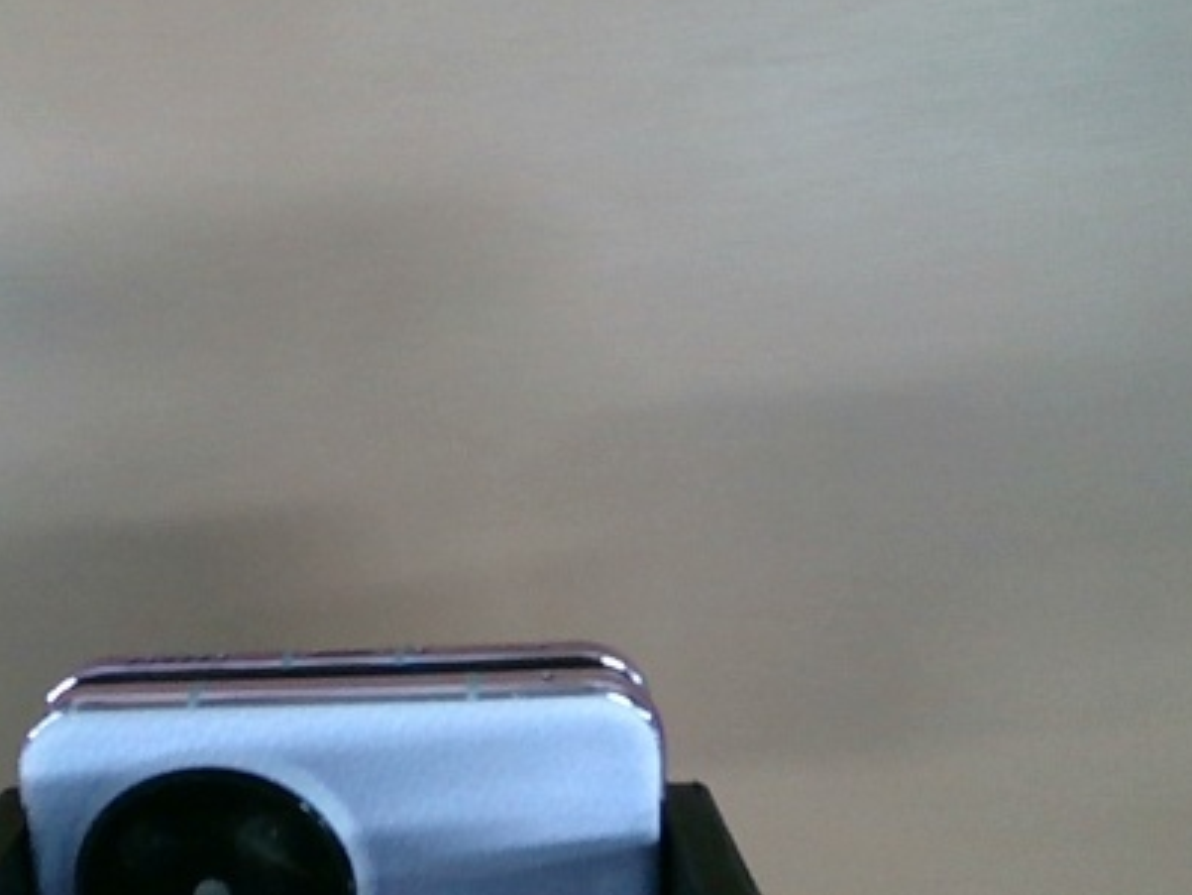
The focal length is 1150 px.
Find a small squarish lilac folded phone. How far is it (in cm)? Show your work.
Location: (343, 887)
Opposite edges: (40, 875), (655, 875)
Apparent size = 655 - 40 = 615 px
True size ≈ 7.3 cm
Distance from the camera = focal length × true size / apparent size = 1150 × 7.3 / 615 = 13.7 cm
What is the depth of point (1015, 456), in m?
0.262
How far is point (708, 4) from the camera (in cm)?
24.6
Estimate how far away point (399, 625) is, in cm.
27.5
